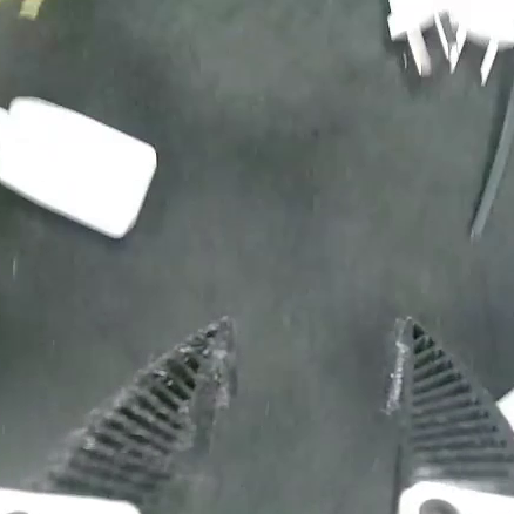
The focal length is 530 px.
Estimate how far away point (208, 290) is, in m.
0.224
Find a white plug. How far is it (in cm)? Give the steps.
Position in the image: (67, 162)
Edges: (45, 206), (85, 116)
Span in pixels = √((85 − 45)² + (206 − 116)²) = 98 px
Actual span ≈ 3.8 cm
Depth = focal length × actual span ÷ span in pixels = 530 × 3.8 ÷ 98 = 20.6 cm
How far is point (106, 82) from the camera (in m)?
0.200
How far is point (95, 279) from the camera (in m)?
0.220
